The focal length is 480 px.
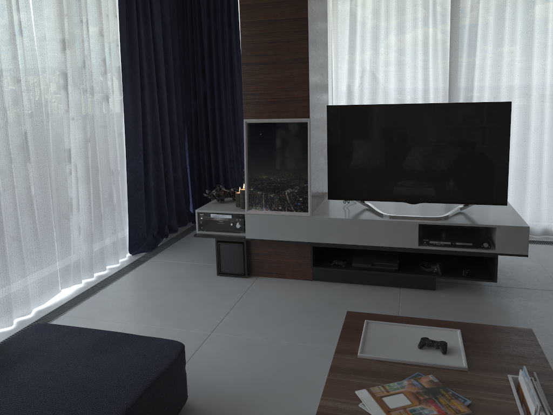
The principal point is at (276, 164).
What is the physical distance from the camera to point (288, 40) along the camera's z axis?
3332mm

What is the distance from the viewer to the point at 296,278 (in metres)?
3.58

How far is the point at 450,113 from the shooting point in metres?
3.25

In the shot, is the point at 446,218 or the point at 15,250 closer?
the point at 15,250

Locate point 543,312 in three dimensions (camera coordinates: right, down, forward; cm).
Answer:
(165, 91, 296)

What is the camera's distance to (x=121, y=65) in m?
4.01

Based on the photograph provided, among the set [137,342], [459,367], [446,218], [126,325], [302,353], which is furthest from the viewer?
[446,218]

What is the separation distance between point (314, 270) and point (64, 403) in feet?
6.97

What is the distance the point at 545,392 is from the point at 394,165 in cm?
193

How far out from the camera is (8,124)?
9.53 feet

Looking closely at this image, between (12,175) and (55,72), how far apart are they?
0.80m

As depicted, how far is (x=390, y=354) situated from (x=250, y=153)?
1941 mm

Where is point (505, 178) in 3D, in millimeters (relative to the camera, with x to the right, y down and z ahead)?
(1544, 89, 3220)

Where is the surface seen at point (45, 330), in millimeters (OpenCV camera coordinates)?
(-1094, 785, 2256)

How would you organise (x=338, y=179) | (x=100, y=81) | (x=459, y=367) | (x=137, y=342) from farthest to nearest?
(x=100, y=81) → (x=338, y=179) → (x=137, y=342) → (x=459, y=367)

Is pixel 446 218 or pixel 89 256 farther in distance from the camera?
pixel 89 256

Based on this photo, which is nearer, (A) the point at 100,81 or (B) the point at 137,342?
(B) the point at 137,342

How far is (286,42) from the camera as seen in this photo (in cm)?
334

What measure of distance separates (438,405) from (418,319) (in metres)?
0.64

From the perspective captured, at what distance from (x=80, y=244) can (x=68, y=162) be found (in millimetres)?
636

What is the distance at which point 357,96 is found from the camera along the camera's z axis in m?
4.77

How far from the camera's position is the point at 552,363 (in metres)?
2.40

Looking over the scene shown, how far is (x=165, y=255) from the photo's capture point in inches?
166
